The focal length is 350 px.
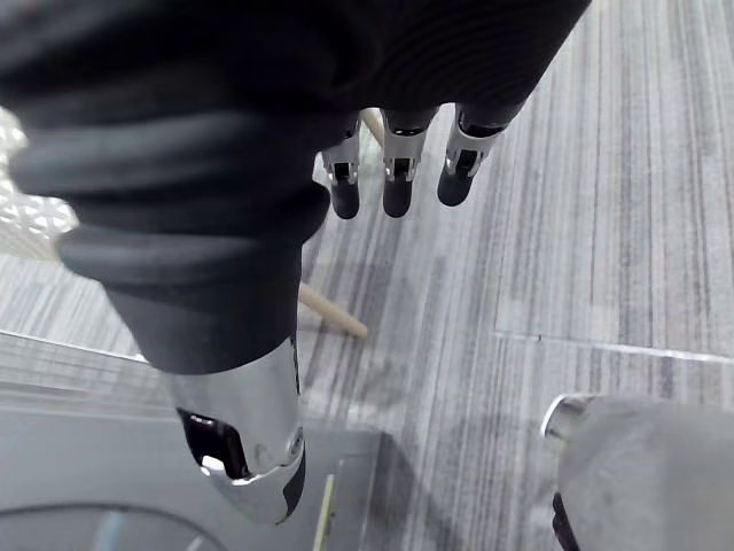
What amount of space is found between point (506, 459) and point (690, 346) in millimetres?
260

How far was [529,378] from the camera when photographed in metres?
0.472

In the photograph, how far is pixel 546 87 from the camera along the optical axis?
645 millimetres

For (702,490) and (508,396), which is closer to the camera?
(702,490)

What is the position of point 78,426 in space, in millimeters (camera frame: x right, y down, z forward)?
(-167, 82, 205)

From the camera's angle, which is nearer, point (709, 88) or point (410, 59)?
point (410, 59)

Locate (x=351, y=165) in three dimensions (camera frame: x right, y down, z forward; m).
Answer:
(-0.002, -0.048, 0.134)

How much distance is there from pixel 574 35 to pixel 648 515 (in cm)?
82.6

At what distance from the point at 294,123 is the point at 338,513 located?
47.1cm

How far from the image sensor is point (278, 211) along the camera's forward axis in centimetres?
5.0

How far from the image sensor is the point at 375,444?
49.4 centimetres

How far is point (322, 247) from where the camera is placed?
752 mm

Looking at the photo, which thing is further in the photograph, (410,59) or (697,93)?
(697,93)

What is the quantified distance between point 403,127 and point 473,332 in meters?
0.454

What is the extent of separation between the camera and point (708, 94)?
50.3 cm

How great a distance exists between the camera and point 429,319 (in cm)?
57.2

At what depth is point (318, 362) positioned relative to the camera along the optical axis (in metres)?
0.644

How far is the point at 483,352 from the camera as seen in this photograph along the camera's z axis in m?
0.512

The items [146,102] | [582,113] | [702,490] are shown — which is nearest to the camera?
[146,102]

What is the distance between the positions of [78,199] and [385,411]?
0.548m

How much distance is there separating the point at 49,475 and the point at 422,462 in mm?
431

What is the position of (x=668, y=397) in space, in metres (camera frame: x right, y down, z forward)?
(0.364, 0.127, 0.401)

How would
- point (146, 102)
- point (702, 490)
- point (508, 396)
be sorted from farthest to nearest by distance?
point (508, 396)
point (702, 490)
point (146, 102)
